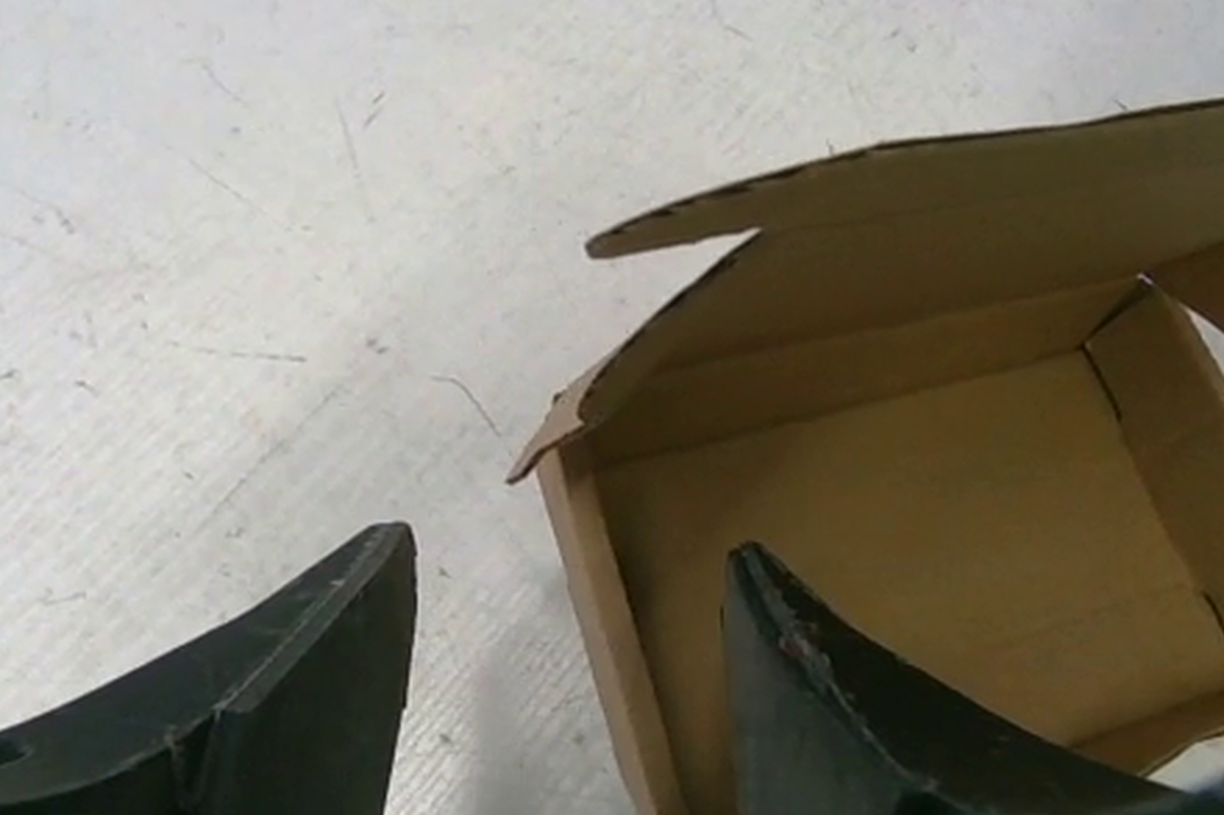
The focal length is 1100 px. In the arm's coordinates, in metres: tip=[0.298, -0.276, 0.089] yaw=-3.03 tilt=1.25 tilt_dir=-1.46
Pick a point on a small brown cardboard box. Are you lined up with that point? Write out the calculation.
Small brown cardboard box: pixel (944, 388)
Where the gripper would land if lowered straight down: (575, 636)
Offset right in the picture ~ 0.077 m
Offset up in the picture ~ 0.056 m
Picture right, in the arm's axes = (cos(yaw), sin(yaw)) = (cos(-3.03), sin(-3.03)) = (-0.994, -0.111)
Picture up, in the arm's axes = (-sin(yaw), cos(yaw)) = (0.111, -0.994)
Move = offset right * picture right + offset up * picture up = 0.077 * (-0.994, -0.111) + 0.056 * (0.111, -0.994) = (-0.070, -0.064) m
Target = tip + move = (0.298, -0.276) + (-0.070, -0.064) = (0.228, -0.340) m
Distance to move = sqrt((-0.070)**2 + (-0.064)**2) = 0.095 m
Lined up (within 0.02 m)? 0.095 >= 0.02, so no
